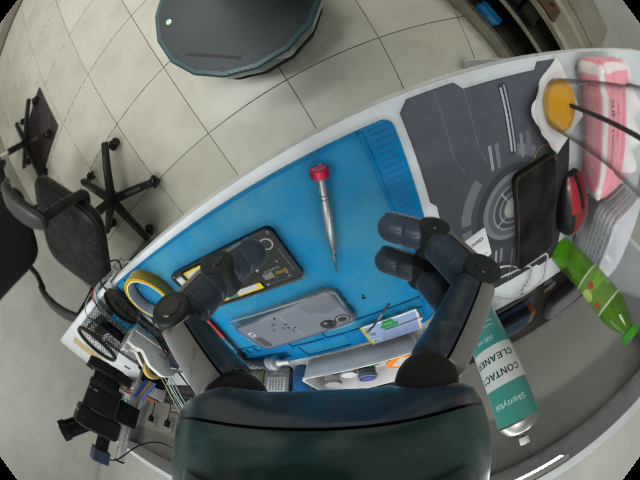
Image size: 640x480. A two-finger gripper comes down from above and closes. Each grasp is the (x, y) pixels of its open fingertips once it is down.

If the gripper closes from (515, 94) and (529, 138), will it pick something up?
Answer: No

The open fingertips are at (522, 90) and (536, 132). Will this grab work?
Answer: Yes

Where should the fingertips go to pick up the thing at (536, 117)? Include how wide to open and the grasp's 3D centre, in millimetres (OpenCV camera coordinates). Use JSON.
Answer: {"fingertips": [[525, 87], [537, 131]], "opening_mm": 52, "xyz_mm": [213, -130, 138]}

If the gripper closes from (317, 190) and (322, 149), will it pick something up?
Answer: Yes

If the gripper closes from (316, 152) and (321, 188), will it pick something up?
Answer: Yes

